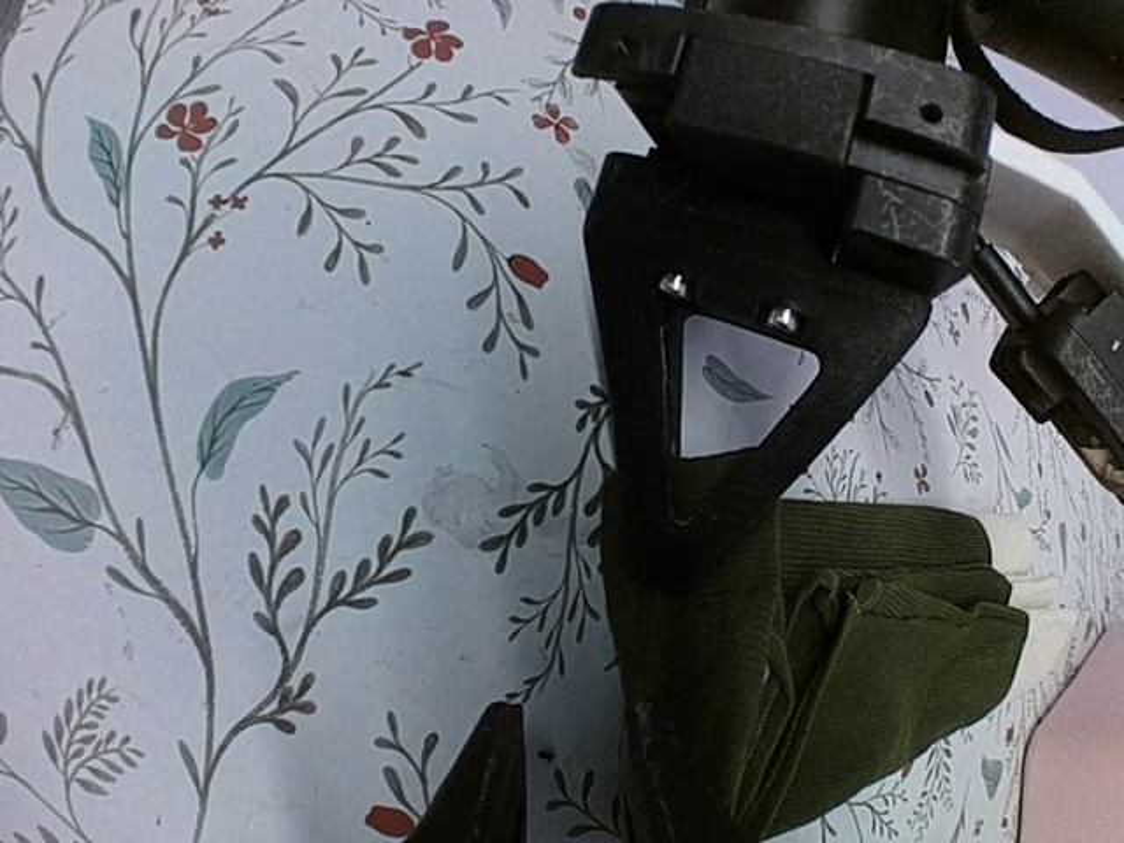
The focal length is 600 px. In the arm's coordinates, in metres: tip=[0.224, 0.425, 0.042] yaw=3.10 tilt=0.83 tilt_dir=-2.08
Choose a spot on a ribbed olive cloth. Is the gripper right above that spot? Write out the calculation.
Ribbed olive cloth: at (852, 636)
Where the gripper would land: (508, 694)
Error right in the picture: about 0.093 m
Error up in the picture: about 0.004 m
Picture right, in the arm's axes = (cos(yaw), sin(yaw)) = (cos(3.10), sin(3.10)) = (-0.999, 0.042)
Picture up, in the arm's axes = (-sin(yaw), cos(yaw)) = (-0.042, -0.999)
Move = error right * picture right + error up * picture up = 0.093 * (-0.999, 0.042) + 0.004 * (-0.042, -0.999) = (-0.093, 0.000) m
Goal = tip + move = (0.224, 0.425) + (-0.093, 0.000) = (0.131, 0.425) m
Distance to move = sqrt((-0.093)^2 + 0.000^2) = 0.093 m
Lined up (within 0.02 m)? 0.093 >= 0.02, so no
